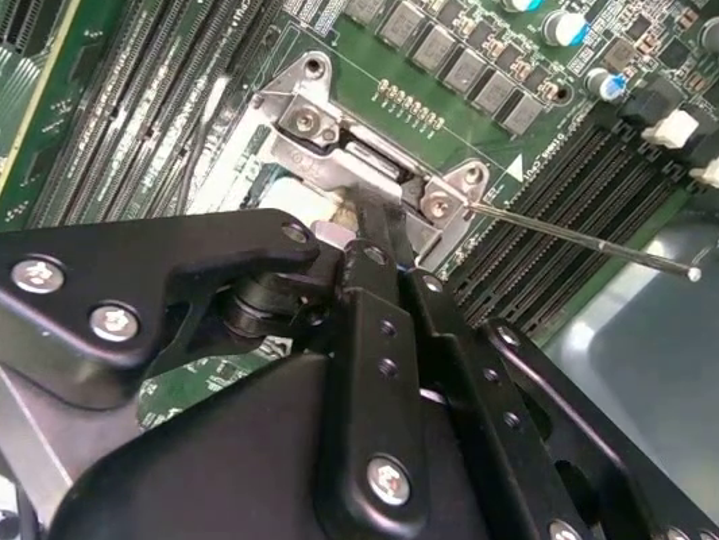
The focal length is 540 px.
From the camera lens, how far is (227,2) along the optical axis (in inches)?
5.22

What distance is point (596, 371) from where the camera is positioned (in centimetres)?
17.8

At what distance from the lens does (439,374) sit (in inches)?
4.01

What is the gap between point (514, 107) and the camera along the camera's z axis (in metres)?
0.147

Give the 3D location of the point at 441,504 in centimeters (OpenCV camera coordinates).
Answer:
(1.1, 3.2, 7.4)

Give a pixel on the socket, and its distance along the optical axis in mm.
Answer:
[348,157], 152 mm

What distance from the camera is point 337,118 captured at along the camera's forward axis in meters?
0.146

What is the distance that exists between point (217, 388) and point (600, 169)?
0.488ft

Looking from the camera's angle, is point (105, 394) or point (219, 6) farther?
point (219, 6)

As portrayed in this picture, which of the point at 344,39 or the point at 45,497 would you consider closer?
the point at 45,497

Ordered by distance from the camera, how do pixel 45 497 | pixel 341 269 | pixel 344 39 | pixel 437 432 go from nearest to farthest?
pixel 45 497 → pixel 437 432 → pixel 341 269 → pixel 344 39

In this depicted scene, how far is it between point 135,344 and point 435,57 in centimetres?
10.8

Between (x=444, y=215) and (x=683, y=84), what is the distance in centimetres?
7.7

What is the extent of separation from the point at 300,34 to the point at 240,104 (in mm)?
25

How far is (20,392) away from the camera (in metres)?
0.064

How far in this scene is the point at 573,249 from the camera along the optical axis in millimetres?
175

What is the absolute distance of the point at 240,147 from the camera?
5.95 inches

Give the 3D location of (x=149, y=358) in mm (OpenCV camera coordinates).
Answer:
(-27, 11, 68)
